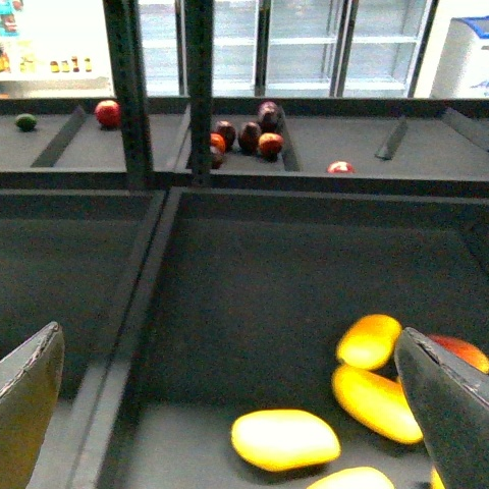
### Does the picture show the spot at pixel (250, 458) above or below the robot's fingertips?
below

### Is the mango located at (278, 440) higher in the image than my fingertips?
no

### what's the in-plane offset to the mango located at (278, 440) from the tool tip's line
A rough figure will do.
82 mm right, 332 mm down

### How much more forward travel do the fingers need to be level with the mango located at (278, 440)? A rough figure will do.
202 mm

